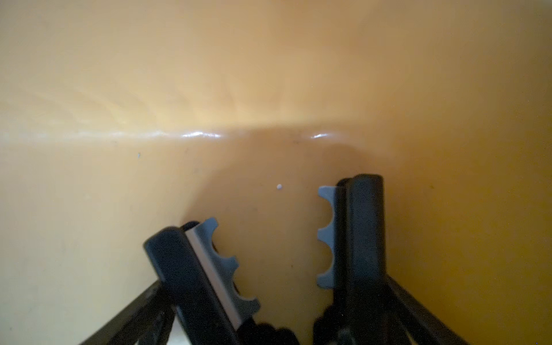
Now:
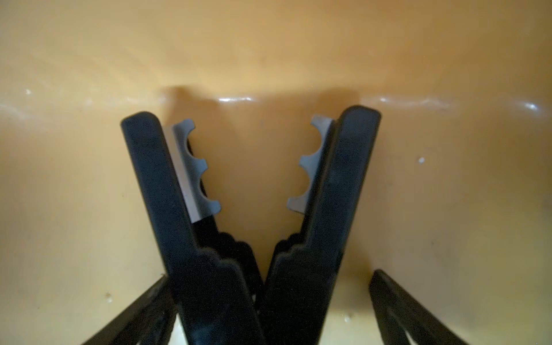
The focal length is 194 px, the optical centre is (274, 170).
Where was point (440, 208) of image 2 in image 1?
[290, 231]
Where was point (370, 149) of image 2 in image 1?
moved
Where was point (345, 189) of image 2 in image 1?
moved
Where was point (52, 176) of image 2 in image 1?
out of view
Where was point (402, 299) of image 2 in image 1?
on the gripper
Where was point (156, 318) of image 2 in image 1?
on the gripper
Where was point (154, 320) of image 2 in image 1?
on the gripper
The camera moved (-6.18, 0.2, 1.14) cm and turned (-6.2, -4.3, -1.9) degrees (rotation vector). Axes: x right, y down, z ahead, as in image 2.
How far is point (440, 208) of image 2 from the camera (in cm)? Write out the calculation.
Same point in image 1: (290, 231)
Lens distortion: small
Without the rotation = (290, 231) rotated by (6.2, 4.3, 1.9) degrees = (302, 210)
Parallax in x = 302 - 440 = -138 px
Pixels from centre = 302 - 274 = 28 px
Depth = (focal length * move right - pixels from centre * move ahead) / parallax = (194 * (-6.18) - 28 * 1.14) / (-138) = (-1198.92 - 31.92) / (-138) = -1230.84 / (-138) = 8.9 cm
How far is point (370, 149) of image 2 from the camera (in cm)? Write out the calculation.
Same point in image 1: it moved, so can't triangulate
Depth: about 7.1 cm
